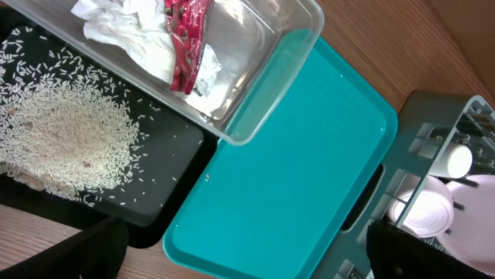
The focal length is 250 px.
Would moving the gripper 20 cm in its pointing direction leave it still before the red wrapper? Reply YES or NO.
YES.

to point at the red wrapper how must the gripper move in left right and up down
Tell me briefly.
Move 7.0 cm to the left and 7.8 cm up.

